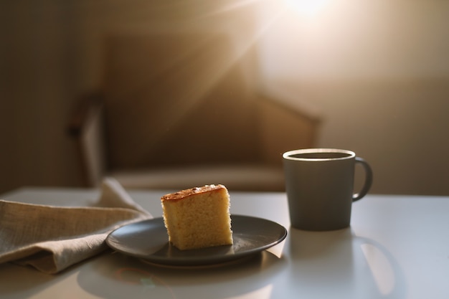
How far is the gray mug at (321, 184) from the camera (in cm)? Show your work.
Endpoints: (284, 179), (372, 179)
True size ~ 11.8 cm
Size in the image = 372 - 284 = 88 px
Focal length ~ 550 px
Depth = focal length * true size / size in the image = 550 * 11.8 / 88 = 73.8 cm
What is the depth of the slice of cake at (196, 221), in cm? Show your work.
Endpoints: (164, 221), (230, 213)
True size ~ 7.6 cm
Size in the image = sqrt((230 - 164)**2 + (221 - 213)**2) = 66 px
Depth = focal length * true size / size in the image = 550 * 7.6 / 66 = 63.3 cm
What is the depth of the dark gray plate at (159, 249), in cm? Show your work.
Endpoints: (105, 242), (286, 236)
True size ~ 20.8 cm
Size in the image = sqrt((286 - 105)**2 + (242 - 236)**2) = 181 px
Depth = focal length * true size / size in the image = 550 * 20.8 / 181 = 63.2 cm
